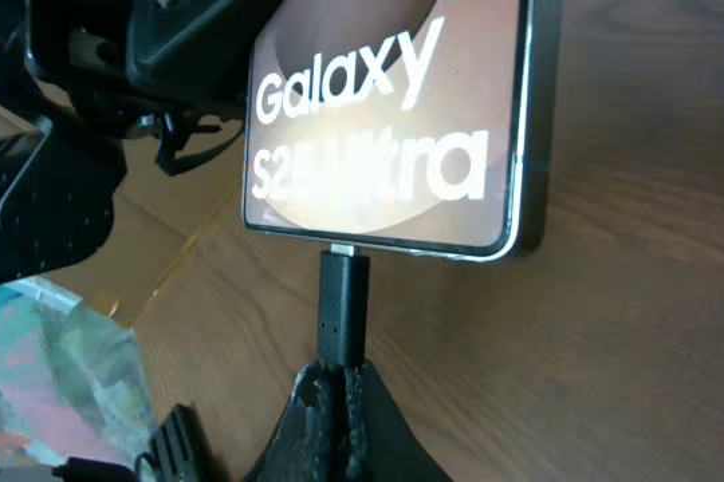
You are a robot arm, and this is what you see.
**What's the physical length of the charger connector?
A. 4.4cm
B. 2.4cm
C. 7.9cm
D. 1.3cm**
B

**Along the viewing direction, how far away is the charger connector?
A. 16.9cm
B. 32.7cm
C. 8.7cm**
C

